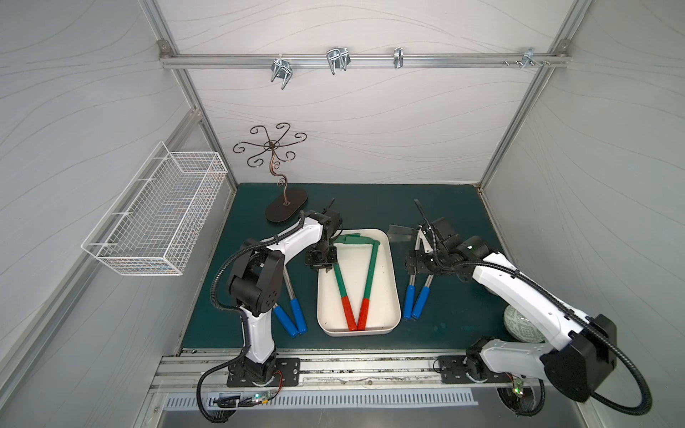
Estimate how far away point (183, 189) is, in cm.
78.4
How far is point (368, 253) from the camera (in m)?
1.00
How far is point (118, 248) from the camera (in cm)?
60.3
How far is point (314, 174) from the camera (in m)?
1.24
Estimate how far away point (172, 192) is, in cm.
77.7
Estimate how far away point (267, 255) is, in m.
0.54
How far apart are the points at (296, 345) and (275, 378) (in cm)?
10.4
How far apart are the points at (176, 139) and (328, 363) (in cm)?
83.3
